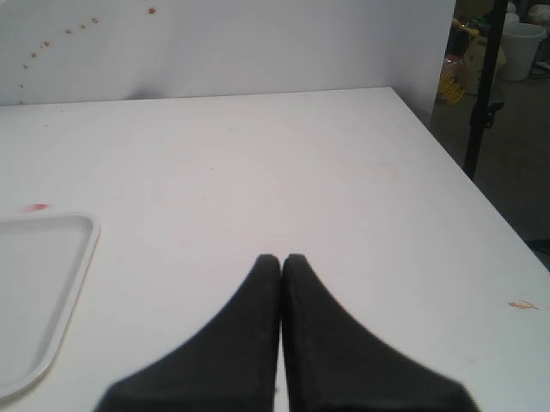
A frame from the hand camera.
point <455, 221> distance from lens:
43.4 centimeters
est. distance point <521, 364> to point <76, 166>:
51.3 centimeters
farther from lens, point <517, 65> or point <510, 305>:
Point <517, 65>
